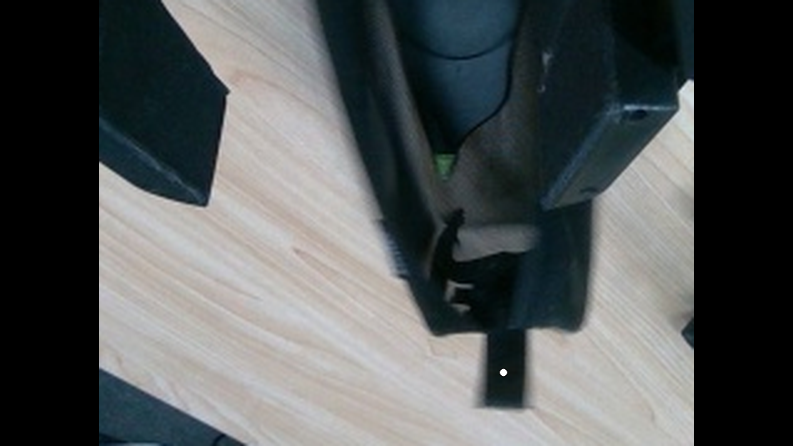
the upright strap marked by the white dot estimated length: 1.1 inches
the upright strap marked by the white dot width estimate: 0.6 inches
